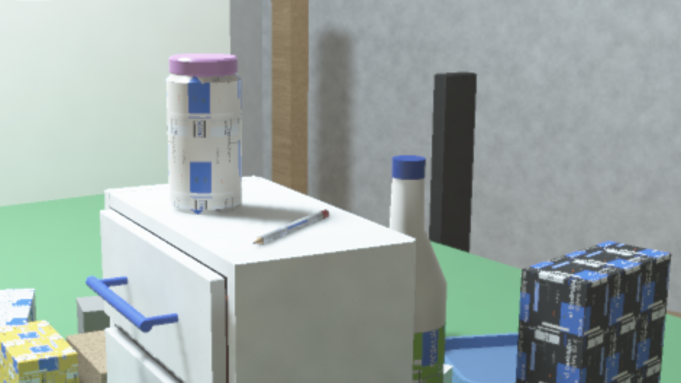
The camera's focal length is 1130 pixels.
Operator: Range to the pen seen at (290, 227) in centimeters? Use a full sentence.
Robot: From the viewpoint of this photo, the pen seen at (290, 227) is 93.6 cm away.
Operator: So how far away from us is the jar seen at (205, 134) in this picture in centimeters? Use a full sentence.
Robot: The range from the camera to the jar seen at (205, 134) is 98.5 cm.
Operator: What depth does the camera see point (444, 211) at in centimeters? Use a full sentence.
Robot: The distance between the camera and point (444, 211) comes out to 266.6 cm.
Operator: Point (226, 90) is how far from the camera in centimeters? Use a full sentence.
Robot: The distance between the camera and point (226, 90) comes out to 98.6 cm.
